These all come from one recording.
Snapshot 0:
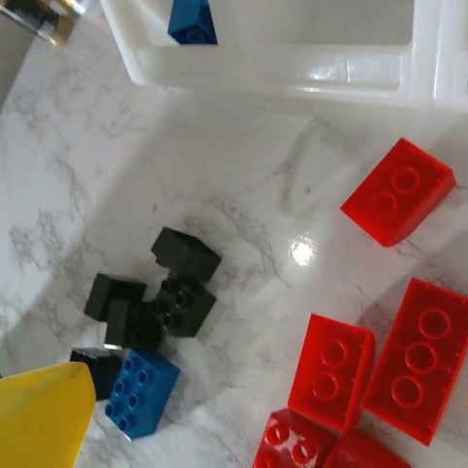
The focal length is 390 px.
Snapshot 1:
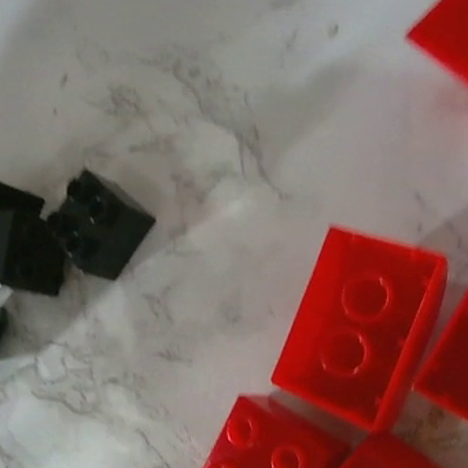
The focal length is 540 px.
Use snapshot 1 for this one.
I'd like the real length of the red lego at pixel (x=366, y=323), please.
0.047 metres
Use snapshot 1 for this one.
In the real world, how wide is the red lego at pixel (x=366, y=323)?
0.033 metres
